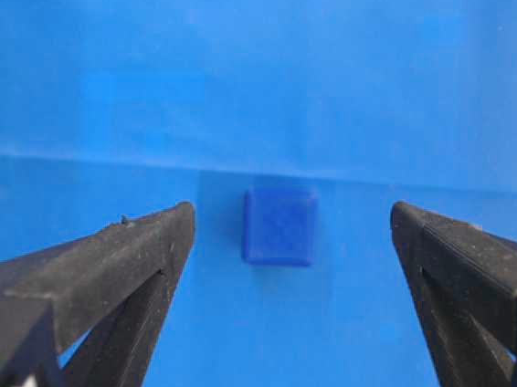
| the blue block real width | 4 cm |
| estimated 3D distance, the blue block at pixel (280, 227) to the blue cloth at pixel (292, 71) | 10 cm |
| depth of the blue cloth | 34 cm |
